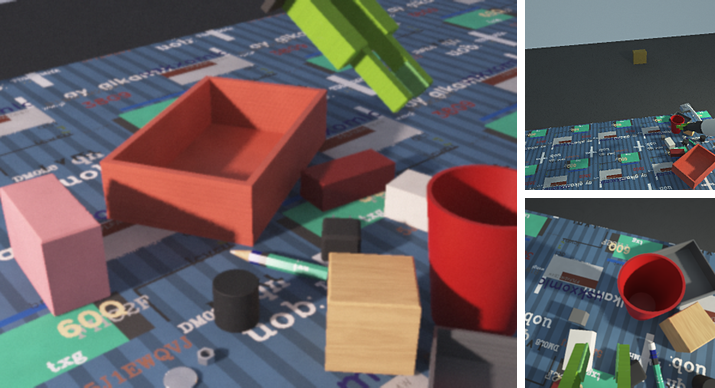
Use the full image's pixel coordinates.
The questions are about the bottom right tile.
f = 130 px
With 1.5 cm more along my pointing direction, would I still be short of the plug?
yes
distance from fingertips to the block near (x=580, y=338)?
~11 cm
Fingertips to the cube near (x=689, y=329): how far?
~13 cm
Does the end effector need a leftward or rightward shift to align with the cup?
right
Project the fingertip-to-pencil vector onto the approach axis: how long is it?
~3 cm
is the gripper right of the pencil
no
Does the end effector have to travel left to line up with the plug?
no
how far ahead along the gripper direction is the cup
~13 cm
